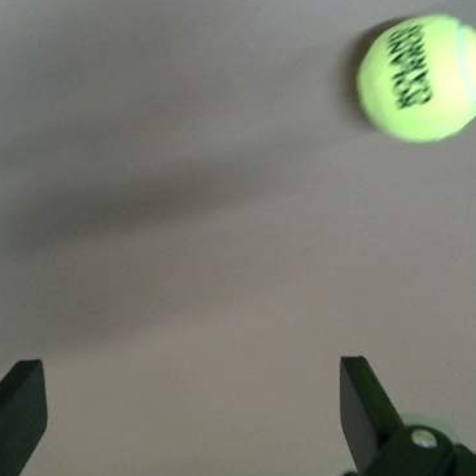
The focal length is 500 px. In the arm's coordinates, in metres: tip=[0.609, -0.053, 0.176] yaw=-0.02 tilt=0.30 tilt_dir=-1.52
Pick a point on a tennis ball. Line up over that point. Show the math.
Tennis ball: pixel (426, 73)
Going straight down, the gripper lands at: (200, 165)
Error right in the picture ≈ 0.116 m
Error up in the picture ≈ 0.069 m
Picture right, in the arm's axes = (cos(yaw), sin(yaw)) = (cos(-0.02), sin(-0.02)) = (1.000, -0.020)
Picture up, in the arm's axes = (-sin(yaw), cos(yaw)) = (0.020, 1.000)
Move = error right × picture right + error up × picture up = 0.116 × (1.000, -0.020) + 0.069 × (0.020, 1.000) = (0.117, 0.067) m
New position = tip + move = (0.609, -0.053) + (0.117, 0.067) = (0.726, 0.014) m
Distance to move = √(0.117² + 0.067²) = 0.135 m
Lined up before moving (within 0.02 m)? 0.135 ≥ 0.02, so no
